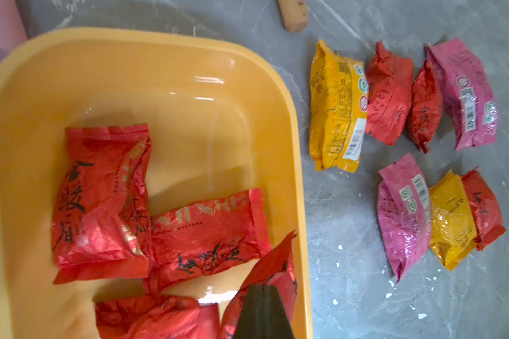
**Suppose the image is cut in two down the middle and only the right piece is saved. Is the pink tea bag near 403,197 in the saved piece?**
Yes

**Which of the image's two halves, left or right, should you print if you want the yellow tea bag near 337,80 in the print?**
Right

